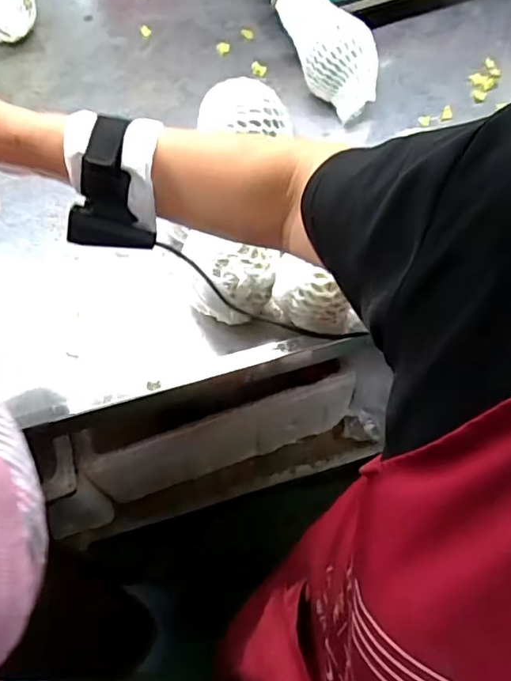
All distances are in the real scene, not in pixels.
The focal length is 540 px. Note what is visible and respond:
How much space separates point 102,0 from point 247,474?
888mm

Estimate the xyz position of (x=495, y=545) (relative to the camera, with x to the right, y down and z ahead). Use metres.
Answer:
(0.092, 0.079, 0.197)

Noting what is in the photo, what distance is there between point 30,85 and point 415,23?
1.982ft

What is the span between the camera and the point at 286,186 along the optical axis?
394 millimetres

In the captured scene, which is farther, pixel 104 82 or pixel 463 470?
pixel 104 82

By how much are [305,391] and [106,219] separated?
565 mm

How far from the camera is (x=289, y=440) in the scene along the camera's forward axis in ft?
3.653

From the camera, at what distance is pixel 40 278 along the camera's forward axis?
69.9 cm

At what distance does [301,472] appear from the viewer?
1.131m

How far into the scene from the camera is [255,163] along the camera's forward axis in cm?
39.7

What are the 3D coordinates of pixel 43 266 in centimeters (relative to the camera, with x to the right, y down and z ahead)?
(-26.2, -8.9, 70.3)

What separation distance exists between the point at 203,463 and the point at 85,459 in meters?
0.255

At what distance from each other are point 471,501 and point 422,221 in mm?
130

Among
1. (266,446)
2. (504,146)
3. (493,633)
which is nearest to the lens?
(493,633)

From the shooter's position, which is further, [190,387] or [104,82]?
[104,82]

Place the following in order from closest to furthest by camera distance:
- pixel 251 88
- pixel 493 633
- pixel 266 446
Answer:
pixel 493 633 → pixel 251 88 → pixel 266 446

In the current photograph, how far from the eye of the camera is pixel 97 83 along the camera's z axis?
855 millimetres

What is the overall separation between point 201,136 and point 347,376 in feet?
2.031

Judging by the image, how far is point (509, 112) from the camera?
0.229 m

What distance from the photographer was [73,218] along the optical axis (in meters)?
0.456

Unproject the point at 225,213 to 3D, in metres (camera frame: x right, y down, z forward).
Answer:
(-0.022, -0.092, 0.417)

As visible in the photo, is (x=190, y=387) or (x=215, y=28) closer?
(x=190, y=387)

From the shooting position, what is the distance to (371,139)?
806mm
